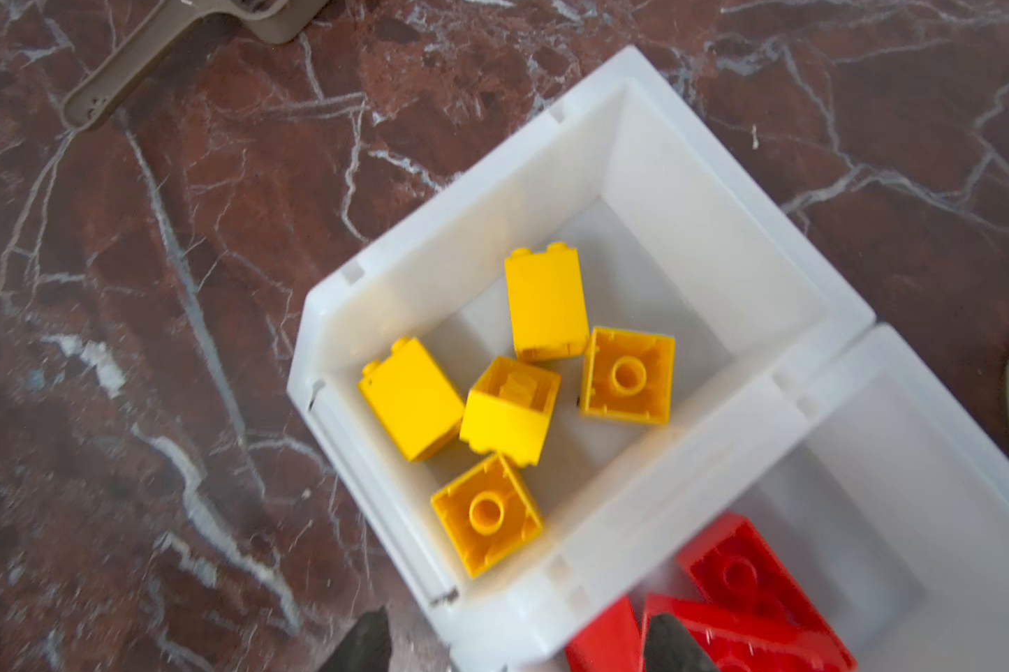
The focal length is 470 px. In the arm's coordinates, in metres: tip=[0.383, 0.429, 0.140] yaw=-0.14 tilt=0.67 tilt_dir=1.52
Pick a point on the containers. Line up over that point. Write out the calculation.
Containers: at (694, 180)
Where the gripper would land: (526, 577)
Gap right in the picture ≈ 0.058 m
Gap up in the picture ≈ 0.123 m
Picture right, in the arm's axes = (cos(yaw), sin(yaw)) = (cos(-0.14), sin(-0.14)) = (0.990, -0.140)
Picture up, in the arm's axes = (-sin(yaw), cos(yaw)) = (0.140, 0.990)
Move = gap right * picture right + gap up * picture up = 0.058 * (0.990, -0.140) + 0.123 * (0.140, 0.990) = (0.075, 0.114) m
Target = tip + move = (0.383, 0.429) + (0.075, 0.114) = (0.458, 0.543) m
Length of the move = sqrt(0.075^2 + 0.114^2) = 0.136 m
Already lined up (within 0.02 m)? 0.136 >= 0.02, so no
